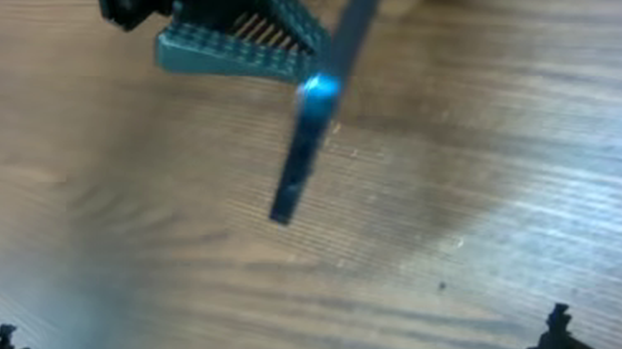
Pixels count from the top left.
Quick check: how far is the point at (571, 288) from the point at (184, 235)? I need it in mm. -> Looks like 240 mm.
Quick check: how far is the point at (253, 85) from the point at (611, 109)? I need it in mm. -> Looks like 209 mm.
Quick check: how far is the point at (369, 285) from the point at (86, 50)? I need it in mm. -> Looks like 328 mm.
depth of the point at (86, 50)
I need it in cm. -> Depth: 46.0 cm.
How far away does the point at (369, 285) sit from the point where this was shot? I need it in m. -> The camera is 0.303 m from the point at (369, 285).
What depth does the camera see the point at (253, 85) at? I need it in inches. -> Approximately 14.3 in.
